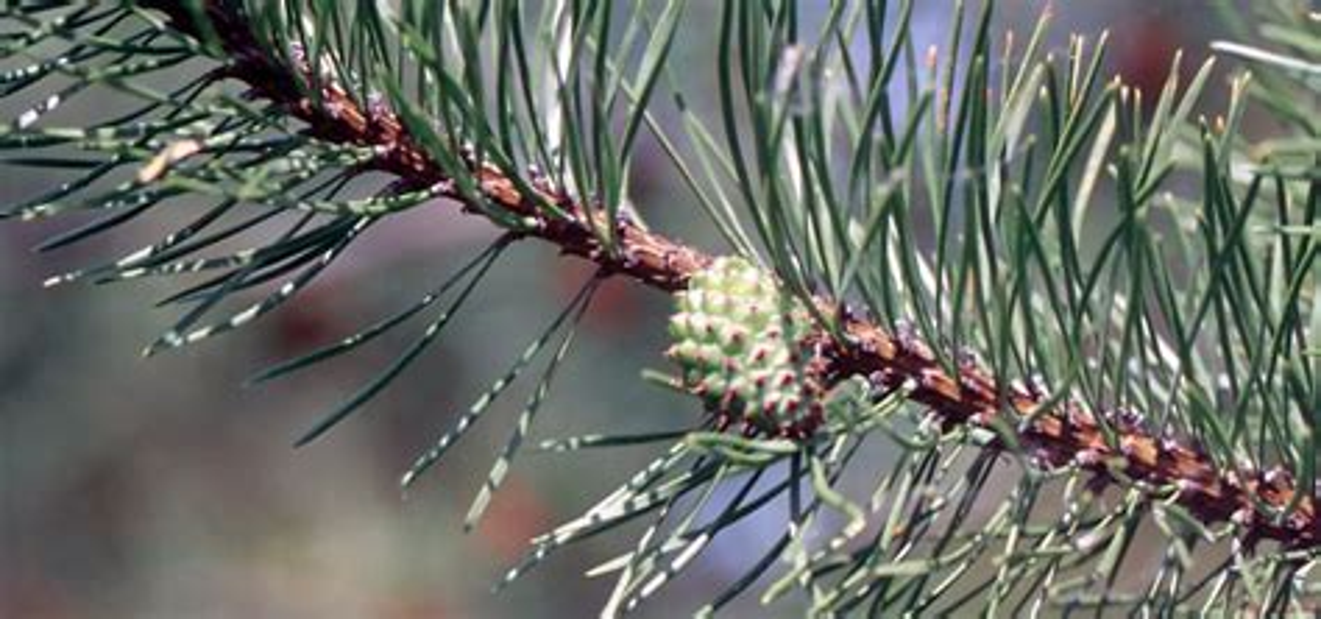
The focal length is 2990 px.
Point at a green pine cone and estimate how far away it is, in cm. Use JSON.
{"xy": [745, 349], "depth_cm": 47.7}
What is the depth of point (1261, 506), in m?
0.498
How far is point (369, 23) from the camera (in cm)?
49.3
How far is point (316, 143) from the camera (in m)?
0.489
